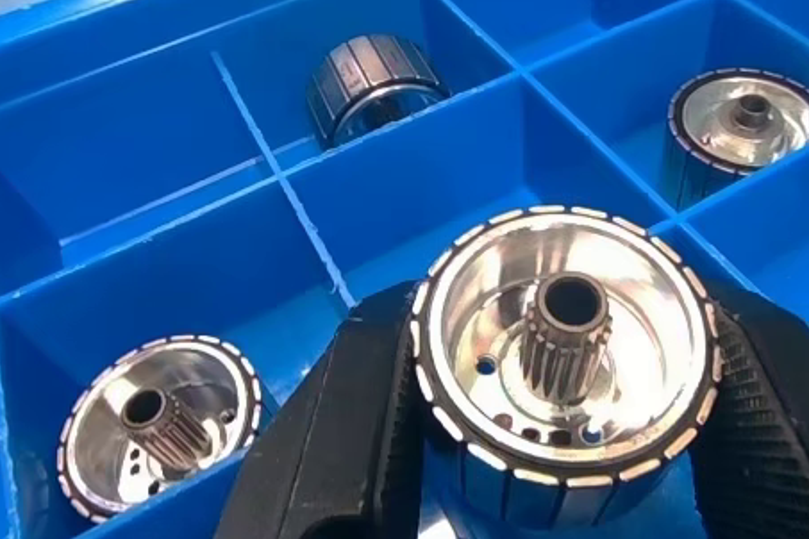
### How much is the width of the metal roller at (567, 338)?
3.3 centimeters

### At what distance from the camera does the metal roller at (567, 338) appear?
7.7 centimeters

